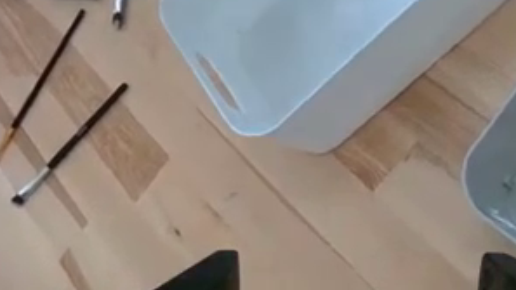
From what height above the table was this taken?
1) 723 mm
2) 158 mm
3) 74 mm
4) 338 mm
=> 4) 338 mm
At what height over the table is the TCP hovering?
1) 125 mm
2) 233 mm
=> 2) 233 mm
